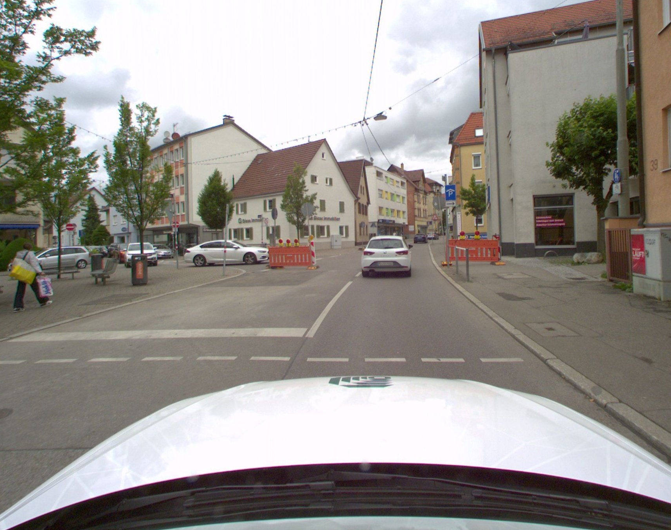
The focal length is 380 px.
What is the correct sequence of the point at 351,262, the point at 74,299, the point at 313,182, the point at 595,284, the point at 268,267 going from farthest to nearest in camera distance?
the point at 313,182 > the point at 351,262 > the point at 268,267 > the point at 74,299 > the point at 595,284

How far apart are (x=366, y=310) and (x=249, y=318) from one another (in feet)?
7.24

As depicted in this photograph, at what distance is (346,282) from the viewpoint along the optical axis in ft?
39.0

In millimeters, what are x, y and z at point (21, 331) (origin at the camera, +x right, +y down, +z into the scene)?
(-5287, 1089, 6824)

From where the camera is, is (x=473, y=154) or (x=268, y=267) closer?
(x=268, y=267)

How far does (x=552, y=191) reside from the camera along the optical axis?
17618 mm

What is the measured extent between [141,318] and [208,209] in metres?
24.0

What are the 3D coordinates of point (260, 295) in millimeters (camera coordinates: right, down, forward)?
(-1876, 746, 9800)

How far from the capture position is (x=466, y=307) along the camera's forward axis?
7.61m

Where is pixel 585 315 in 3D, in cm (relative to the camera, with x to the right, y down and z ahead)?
(414, 82, 615)

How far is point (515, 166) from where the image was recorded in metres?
18.1

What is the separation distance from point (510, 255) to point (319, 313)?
16117mm

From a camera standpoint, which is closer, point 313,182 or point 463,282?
point 463,282

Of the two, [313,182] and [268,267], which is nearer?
[268,267]

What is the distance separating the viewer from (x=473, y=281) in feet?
35.9

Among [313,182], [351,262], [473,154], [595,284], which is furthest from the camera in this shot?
[473,154]

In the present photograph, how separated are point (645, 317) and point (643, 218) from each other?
3.43 meters

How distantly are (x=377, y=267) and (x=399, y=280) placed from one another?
2.90 feet

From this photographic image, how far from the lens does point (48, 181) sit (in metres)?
9.99

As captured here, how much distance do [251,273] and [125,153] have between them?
6612 millimetres

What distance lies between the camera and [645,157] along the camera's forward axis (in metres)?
7.84

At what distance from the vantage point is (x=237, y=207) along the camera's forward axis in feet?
126

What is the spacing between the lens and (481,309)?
7212 millimetres
